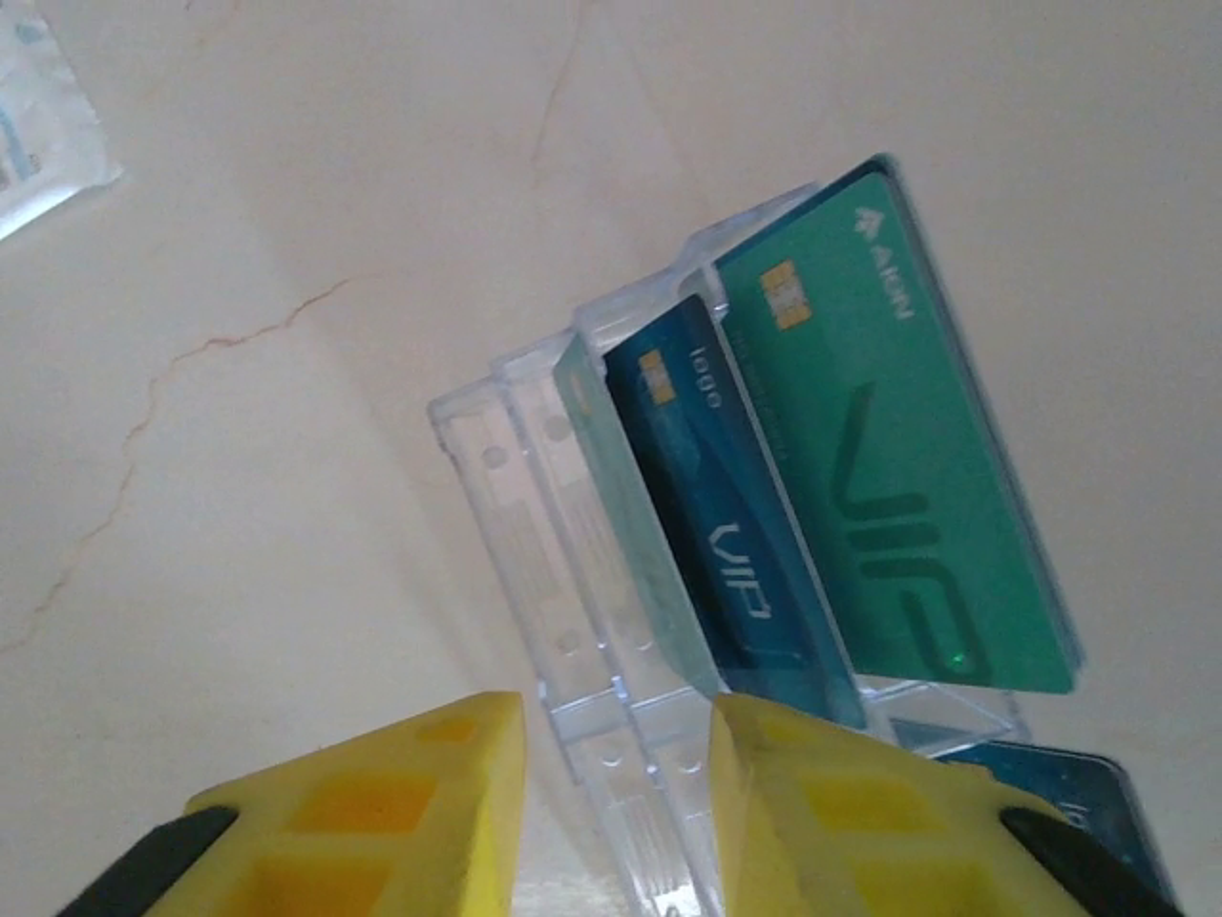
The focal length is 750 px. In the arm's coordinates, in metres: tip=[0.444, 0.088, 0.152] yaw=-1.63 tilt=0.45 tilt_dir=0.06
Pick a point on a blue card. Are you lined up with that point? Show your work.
Blue card: at (711, 518)
Where the gripper would land: (641, 561)
Error right in the image ≈ 0.016 m
Error up in the image ≈ 0.020 m
Image right, in the arm's axes = (cos(yaw), sin(yaw)) = (cos(-1.63), sin(-1.63)) = (-0.059, -0.998)
Image up, in the arm's axes = (-sin(yaw), cos(yaw)) = (0.998, -0.059)
Move = error right × image right + error up × image up = 0.016 × (-0.059, -0.998) + 0.020 × (0.998, -0.059) = (0.019, -0.017) m
Goal = tip + move = (0.444, 0.088) + (0.019, -0.017) = (0.463, 0.071) m
Length of the move = √(0.019² + (-0.017)²) = 0.025 m
Lined up (within 0.02 m)? 0.025 ≥ 0.02, so no
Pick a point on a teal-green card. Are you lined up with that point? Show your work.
Teal-green card: at (898, 480)
Where the gripper would land: (641, 561)
Error right in the image ≈ 0.045 m
Error up in the image ≈ 0.030 m
Image right, in the arm's axes = (cos(yaw), sin(yaw)) = (cos(-1.63), sin(-1.63)) = (-0.059, -0.998)
Image up, in the arm's axes = (-sin(yaw), cos(yaw)) = (0.998, -0.059)
Move = error right × image right + error up × image up = 0.045 × (-0.059, -0.998) + 0.030 × (0.998, -0.059) = (0.027, -0.047) m
Goal = tip + move = (0.444, 0.088) + (0.027, -0.047) = (0.471, 0.041) m
Length of the move = √(0.027² + (-0.047)²) = 0.054 m
Lined up (within 0.02 m)? 0.054 ≥ 0.02, so no
